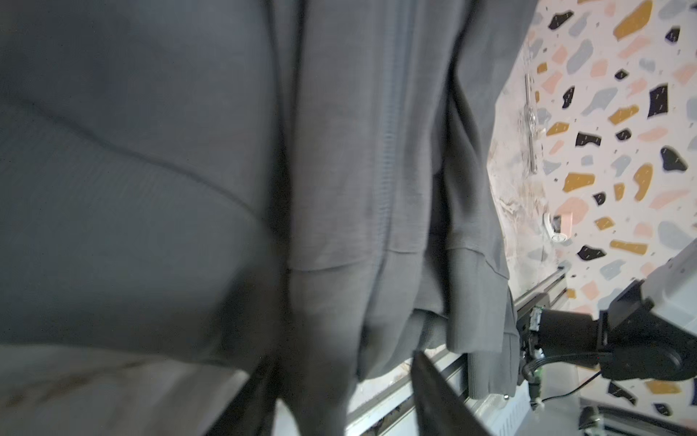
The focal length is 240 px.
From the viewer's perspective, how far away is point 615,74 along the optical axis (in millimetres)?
510

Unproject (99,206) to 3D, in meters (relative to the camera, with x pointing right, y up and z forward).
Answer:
(-0.066, 0.006, 0.066)

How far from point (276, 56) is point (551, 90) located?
763mm

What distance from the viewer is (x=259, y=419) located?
71 mm

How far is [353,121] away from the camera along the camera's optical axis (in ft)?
0.259

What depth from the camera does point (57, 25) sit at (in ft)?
0.206

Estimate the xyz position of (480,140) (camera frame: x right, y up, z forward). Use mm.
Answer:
(92, 56, 164)

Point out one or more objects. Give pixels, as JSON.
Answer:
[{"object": "hem", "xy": [324, 302]}]

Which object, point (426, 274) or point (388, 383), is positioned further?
point (388, 383)

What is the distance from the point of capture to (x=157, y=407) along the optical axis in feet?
0.281

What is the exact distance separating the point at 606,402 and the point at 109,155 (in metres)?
0.876

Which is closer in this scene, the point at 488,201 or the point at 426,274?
the point at 426,274

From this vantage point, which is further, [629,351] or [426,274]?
[629,351]

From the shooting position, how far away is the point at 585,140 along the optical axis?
1.790 feet

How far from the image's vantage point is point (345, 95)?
78 millimetres

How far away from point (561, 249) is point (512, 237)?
0.348m

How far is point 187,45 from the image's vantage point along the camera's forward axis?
7.6cm

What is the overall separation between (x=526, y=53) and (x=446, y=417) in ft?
2.388
